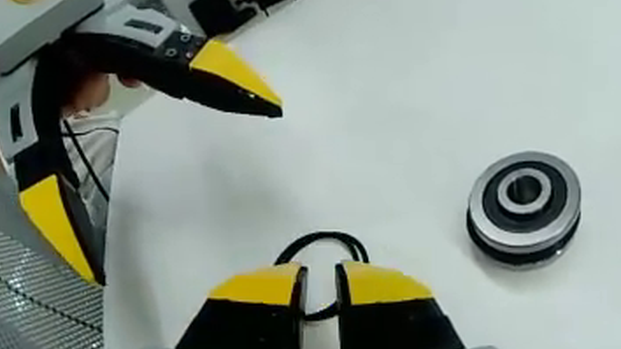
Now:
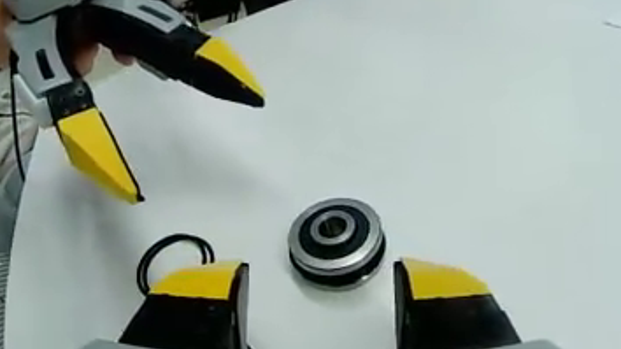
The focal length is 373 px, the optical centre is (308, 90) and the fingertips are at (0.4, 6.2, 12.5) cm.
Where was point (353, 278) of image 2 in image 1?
[546, 254]
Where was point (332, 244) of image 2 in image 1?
[525, 212]
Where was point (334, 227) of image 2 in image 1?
[524, 190]
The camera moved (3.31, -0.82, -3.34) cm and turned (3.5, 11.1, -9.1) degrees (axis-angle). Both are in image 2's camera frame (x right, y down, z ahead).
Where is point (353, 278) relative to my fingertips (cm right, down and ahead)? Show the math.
Match in image 1: (546, 254)
Lens distortion: too large to triangulate
Depth by eye ≈ 14.3 cm
Right of the camera ≈ 1.9 cm
Down from the camera ≈ 8.0 cm
From the fingertips = (right, down, depth) - fingertips = (1.9, 8.0, 14.3) - (0.4, 6.2, 12.5) = (1.5, 1.8, 1.8) cm
Would the fingertips close on that exact spot? no
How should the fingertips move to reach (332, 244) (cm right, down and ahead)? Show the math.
Match in image 1: (525, 212)
Lens distortion: too large to triangulate
Depth by eye ≈ 14.5 cm
Right of the camera ≈ 1.0 cm
Down from the camera ≈ 6.4 cm
From the fingertips = (right, down, depth) - fingertips = (1.0, 6.4, 14.5) - (0.4, 6.2, 12.5) = (0.6, 0.2, 2.0) cm
Would the fingertips close on that exact spot? no
